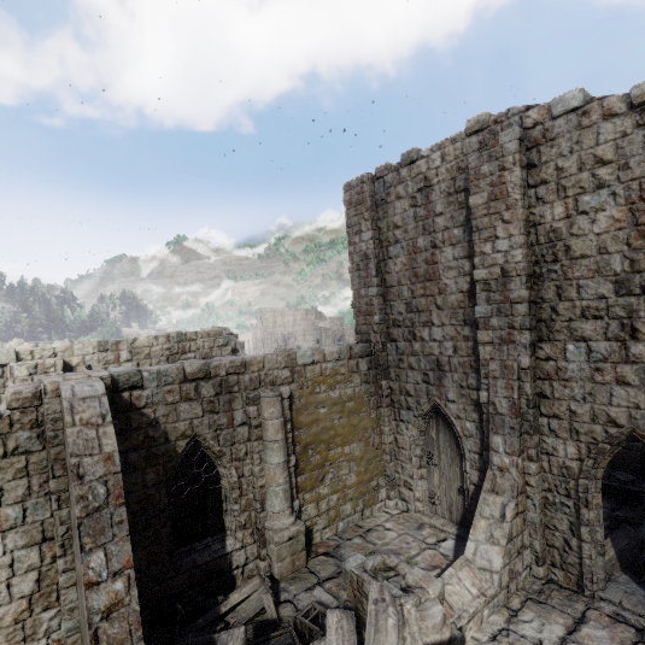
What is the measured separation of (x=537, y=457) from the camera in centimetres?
994

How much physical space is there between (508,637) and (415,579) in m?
2.81

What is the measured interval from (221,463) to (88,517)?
465 centimetres

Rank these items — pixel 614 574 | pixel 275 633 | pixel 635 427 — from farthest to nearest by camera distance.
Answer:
1. pixel 614 574
2. pixel 635 427
3. pixel 275 633

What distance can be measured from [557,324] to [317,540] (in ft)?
30.3

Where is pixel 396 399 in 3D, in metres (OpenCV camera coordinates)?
(2.59, 2.76, 13.83)

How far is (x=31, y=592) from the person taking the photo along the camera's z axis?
24.5 feet

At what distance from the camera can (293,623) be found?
28.2 feet

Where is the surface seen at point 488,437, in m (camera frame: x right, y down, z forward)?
(4.53, 3.15, 10.76)

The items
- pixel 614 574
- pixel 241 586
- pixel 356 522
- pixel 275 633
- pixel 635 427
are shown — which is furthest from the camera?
pixel 356 522

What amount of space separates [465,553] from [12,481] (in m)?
10.2

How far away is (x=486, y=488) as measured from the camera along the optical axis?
10067mm

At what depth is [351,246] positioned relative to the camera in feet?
47.7

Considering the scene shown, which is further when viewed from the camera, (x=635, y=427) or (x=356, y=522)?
(x=356, y=522)

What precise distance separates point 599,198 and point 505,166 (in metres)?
2.20

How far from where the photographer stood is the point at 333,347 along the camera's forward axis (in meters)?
12.7

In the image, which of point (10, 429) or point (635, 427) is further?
point (635, 427)

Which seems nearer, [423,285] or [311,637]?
[311,637]

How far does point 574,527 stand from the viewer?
31.3 feet

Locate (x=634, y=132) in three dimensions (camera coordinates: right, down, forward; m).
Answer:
(6.38, -3.89, 8.34)

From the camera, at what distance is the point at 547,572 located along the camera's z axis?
395 inches

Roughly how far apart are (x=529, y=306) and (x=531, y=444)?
135 inches

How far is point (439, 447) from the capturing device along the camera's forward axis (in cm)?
1282
